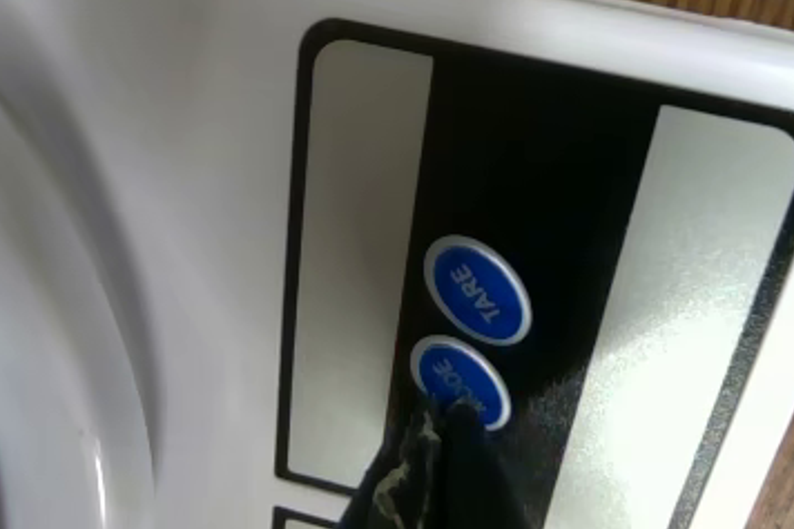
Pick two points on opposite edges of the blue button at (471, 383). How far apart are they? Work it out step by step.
Actual span ≈ 1.3 cm
Opposite edges: (413, 354), (509, 402)
Span in pixels = √((509 − 413)² + (402 − 354)²) = 107 px
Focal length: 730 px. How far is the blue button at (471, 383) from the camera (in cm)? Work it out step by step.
Distance from the camera = focal length × actual span / span in pixels = 730 × 1.3 / 107 = 8.9 cm
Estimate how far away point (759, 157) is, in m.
0.071
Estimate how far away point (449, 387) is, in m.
0.091
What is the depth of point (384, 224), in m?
0.085
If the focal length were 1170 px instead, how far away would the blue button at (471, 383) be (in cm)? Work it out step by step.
Distance from the camera = focal length × actual span / span in pixels = 1170 × 1.3 / 107 = 14.2 cm
